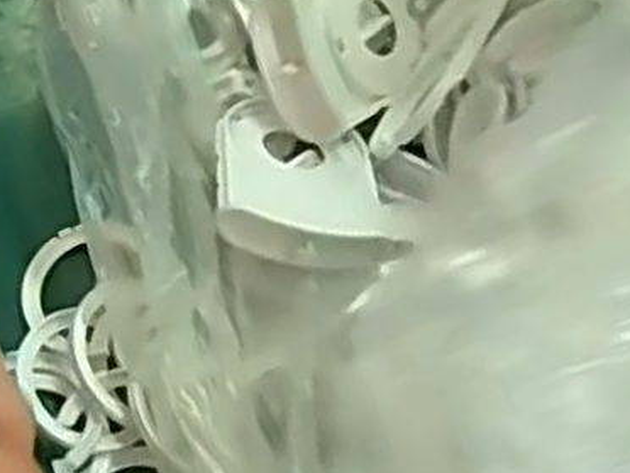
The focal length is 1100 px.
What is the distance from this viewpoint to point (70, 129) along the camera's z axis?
0.352 metres

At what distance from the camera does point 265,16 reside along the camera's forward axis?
396mm

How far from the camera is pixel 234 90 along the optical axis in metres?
0.430

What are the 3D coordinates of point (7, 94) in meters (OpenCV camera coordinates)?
(-0.120, -0.055, 0.415)

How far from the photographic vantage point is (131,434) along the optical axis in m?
0.358

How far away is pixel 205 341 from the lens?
1.170ft

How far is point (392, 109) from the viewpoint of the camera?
1.433 ft

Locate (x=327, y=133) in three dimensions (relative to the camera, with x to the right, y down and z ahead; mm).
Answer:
(3, -38, 408)

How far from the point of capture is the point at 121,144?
353mm

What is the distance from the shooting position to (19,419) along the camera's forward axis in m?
0.289

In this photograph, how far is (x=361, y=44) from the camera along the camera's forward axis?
17.00 inches

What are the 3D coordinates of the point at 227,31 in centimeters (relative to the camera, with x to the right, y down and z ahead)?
(-3.5, -8.1, 43.5)
